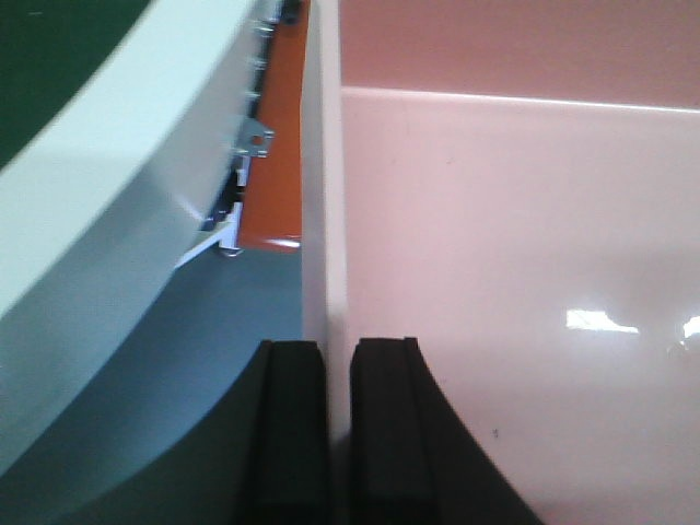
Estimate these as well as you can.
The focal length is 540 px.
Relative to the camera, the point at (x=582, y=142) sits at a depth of 212 mm.
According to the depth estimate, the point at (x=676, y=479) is 201 mm from the camera.
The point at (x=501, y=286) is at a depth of 201 mm.
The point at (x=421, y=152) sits 207 mm from the camera.
